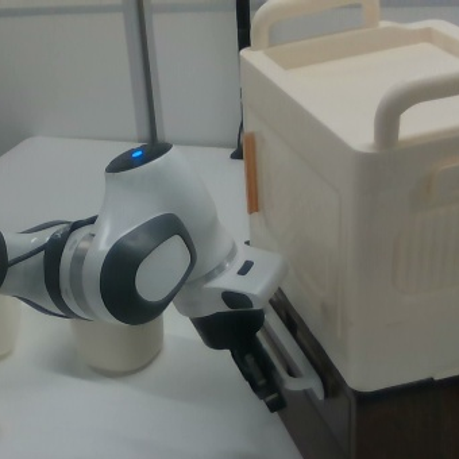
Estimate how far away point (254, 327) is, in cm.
86.5
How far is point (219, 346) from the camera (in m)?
0.872
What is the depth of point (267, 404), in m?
0.952
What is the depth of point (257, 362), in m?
0.891
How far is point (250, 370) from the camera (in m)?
0.887
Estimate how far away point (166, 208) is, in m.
0.763
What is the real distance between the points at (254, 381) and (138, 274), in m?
0.216
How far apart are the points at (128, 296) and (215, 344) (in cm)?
17.3
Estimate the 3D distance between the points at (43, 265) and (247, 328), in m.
0.226
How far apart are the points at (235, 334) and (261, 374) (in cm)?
5.4
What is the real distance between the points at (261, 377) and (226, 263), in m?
0.136
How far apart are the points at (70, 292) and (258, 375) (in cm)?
23.4
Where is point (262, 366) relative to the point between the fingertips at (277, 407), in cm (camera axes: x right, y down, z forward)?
-2.9, -5.1, -7.0
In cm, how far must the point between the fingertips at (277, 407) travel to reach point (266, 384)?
10.6
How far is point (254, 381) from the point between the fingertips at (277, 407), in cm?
10.7
